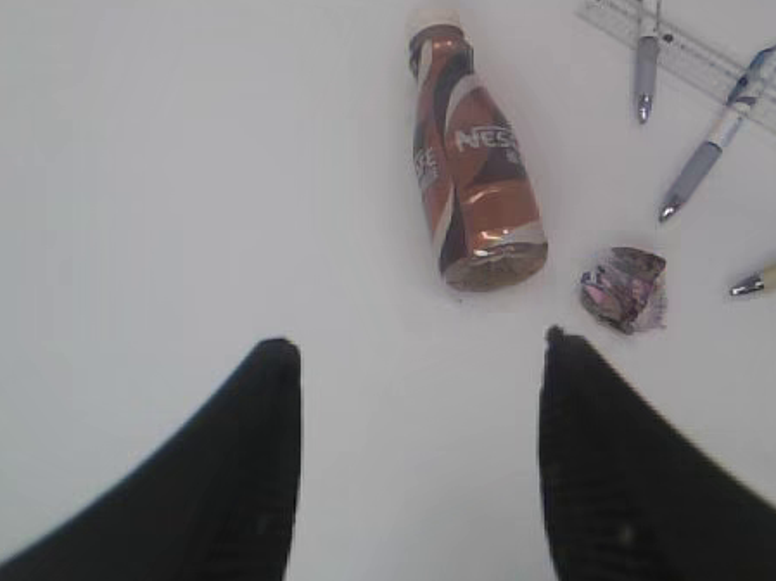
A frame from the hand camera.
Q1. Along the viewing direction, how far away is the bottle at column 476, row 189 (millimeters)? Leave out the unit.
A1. 420

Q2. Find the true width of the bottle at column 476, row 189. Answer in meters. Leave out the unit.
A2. 0.053

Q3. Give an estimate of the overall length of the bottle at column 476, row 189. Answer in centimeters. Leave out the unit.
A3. 16.2

